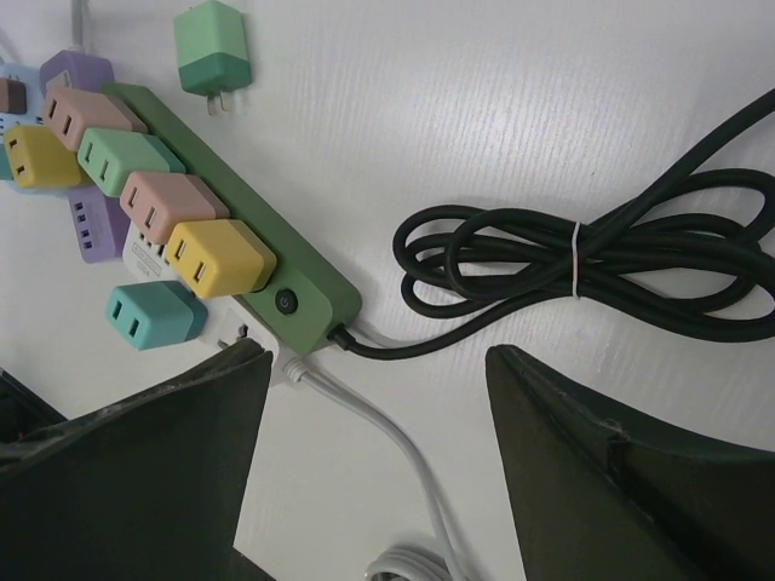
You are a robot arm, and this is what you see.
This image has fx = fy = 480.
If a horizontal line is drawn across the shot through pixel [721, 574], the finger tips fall above it.
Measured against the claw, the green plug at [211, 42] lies left.
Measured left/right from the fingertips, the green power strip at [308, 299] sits 4.2 cm to the left.
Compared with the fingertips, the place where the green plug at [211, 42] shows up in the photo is higher.
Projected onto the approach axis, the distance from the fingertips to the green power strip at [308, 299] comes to 9.0 cm.
